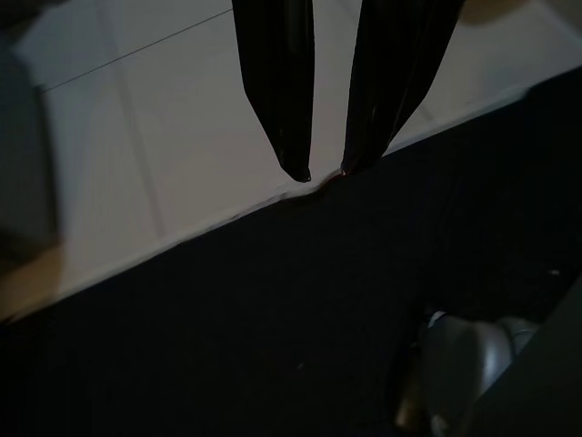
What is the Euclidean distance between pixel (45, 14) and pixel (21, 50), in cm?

I get 10.0 centimetres.

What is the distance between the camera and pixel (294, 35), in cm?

Depth: 6.5 centimetres.

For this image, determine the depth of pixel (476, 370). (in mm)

Roughly 267 millimetres.

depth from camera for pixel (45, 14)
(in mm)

Looks like 842 millimetres.

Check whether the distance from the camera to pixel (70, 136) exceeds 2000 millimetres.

no

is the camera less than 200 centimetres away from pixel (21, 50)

yes

